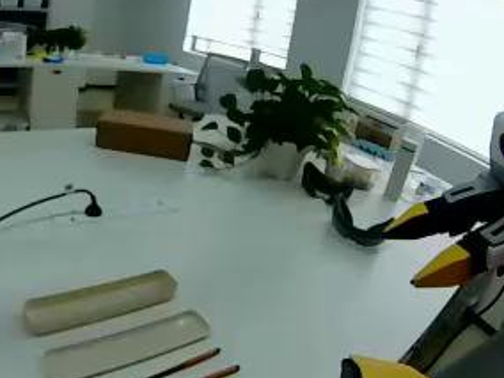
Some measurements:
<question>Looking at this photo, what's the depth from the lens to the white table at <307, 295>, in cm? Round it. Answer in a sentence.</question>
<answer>The white table at <307, 295> has a depth from the camera of 67 cm.</answer>
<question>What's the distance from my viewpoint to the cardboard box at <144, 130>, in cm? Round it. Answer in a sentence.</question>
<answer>From where the picture was taken, the cardboard box at <144, 130> is about 110 cm away.</answer>
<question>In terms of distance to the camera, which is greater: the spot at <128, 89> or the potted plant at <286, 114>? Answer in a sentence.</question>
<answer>In this photo, of the spot at <128, 89> and the potted plant at <286, 114>, the more distant one is the spot at <128, 89>.</answer>
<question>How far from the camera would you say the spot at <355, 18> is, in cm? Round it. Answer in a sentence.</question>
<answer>Measured from the camera, the spot at <355, 18> is 295 cm away.</answer>
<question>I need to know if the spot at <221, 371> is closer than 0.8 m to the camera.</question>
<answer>yes</answer>
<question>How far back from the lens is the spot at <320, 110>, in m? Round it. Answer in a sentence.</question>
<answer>The distance between the lens and the spot at <320, 110> is 1.13 m.</answer>
